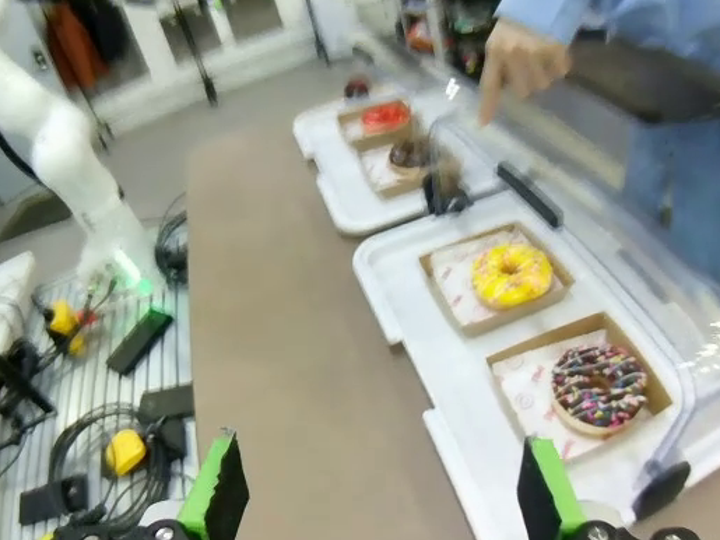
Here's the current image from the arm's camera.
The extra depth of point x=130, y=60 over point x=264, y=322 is 3.23 meters.
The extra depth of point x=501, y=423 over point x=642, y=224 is 0.09 meters.
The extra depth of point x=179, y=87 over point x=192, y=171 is 3.13 meters.
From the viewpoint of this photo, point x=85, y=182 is 0.84 meters away.
